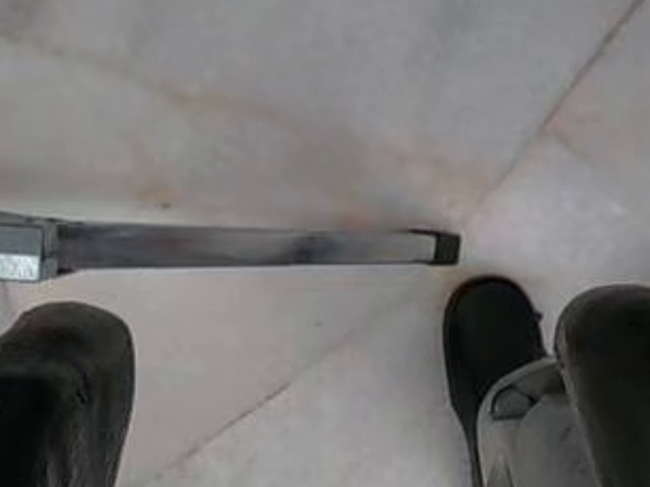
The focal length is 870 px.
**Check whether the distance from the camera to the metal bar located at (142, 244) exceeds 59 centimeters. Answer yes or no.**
no

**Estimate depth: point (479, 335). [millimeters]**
592

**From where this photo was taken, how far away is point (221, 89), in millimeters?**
638

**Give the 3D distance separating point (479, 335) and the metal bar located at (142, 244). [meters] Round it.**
0.28

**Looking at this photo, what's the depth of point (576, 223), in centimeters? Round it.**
62

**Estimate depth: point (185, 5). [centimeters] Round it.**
64

